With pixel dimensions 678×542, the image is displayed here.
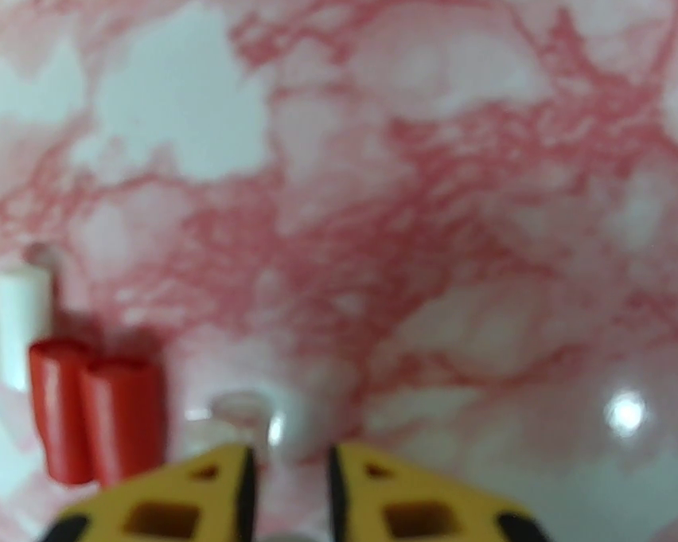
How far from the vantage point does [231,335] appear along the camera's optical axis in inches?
4.34

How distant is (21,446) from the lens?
0.458 feet

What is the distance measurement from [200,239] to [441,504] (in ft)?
0.234

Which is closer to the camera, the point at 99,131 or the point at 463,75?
the point at 463,75

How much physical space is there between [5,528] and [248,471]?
14.8 cm

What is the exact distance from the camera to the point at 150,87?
10.9 centimetres

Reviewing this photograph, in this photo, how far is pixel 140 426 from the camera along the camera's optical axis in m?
0.110

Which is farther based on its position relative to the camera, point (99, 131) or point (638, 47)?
point (99, 131)

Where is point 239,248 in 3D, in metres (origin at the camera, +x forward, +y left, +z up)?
(0.107, 0.020, 0.004)

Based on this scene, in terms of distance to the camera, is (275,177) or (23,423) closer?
(275,177)

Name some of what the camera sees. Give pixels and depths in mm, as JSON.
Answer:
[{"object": "white cap", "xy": [23, 319], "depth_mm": 115}]

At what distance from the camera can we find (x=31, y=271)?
0.395 feet

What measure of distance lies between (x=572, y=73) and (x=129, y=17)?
99mm

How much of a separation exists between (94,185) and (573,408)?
0.117 metres

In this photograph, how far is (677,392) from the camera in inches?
3.33

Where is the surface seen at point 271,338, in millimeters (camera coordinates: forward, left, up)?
(108, 13, -14)

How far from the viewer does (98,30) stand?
112 mm

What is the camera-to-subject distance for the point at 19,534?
0.492 feet
